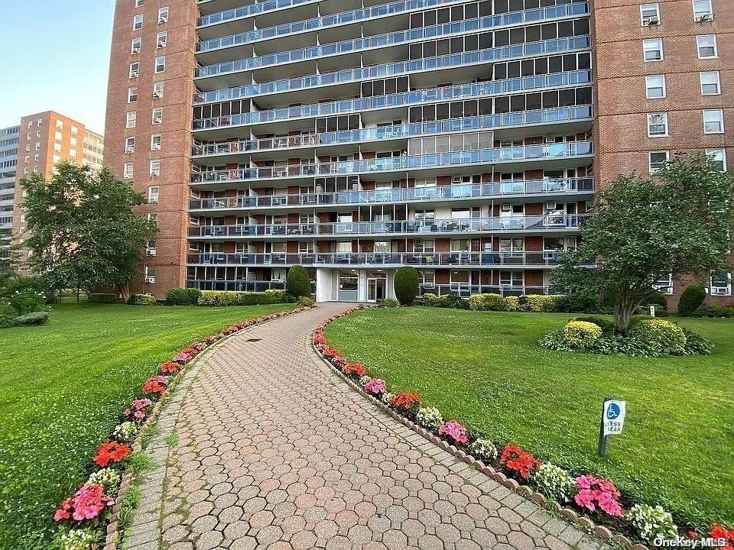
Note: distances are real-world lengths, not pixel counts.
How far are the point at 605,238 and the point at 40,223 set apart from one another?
3572cm

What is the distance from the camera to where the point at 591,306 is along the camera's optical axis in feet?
68.9

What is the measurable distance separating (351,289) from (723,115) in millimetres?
27537

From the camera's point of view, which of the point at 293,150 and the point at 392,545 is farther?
the point at 293,150

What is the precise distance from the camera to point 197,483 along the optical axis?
11.8 feet

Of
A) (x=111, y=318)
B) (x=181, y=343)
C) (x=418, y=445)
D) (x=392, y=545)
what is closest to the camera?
(x=392, y=545)

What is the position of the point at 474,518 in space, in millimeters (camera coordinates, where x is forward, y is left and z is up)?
(3086, -943, -2139)

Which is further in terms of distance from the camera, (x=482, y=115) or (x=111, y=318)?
(x=482, y=115)

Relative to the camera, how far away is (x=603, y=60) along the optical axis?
2391 centimetres

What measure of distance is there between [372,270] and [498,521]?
88.2 feet

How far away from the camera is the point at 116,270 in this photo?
28.1 metres

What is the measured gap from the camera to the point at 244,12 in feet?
106

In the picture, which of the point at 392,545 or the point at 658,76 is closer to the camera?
the point at 392,545

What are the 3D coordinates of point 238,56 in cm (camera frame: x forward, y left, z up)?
(3362, 1233, 2096)

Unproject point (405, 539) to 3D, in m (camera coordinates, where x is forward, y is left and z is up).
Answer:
(2.83, -0.31, -2.13)

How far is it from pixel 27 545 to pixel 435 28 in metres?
33.8

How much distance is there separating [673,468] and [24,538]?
6.07 metres

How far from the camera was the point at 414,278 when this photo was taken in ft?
81.8

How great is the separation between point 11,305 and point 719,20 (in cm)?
4558

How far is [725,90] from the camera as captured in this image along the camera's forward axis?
22078 millimetres

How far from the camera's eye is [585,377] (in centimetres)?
707

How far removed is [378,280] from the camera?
97.5 feet

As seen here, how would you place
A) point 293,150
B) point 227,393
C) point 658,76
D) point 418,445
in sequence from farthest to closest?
1. point 293,150
2. point 658,76
3. point 227,393
4. point 418,445
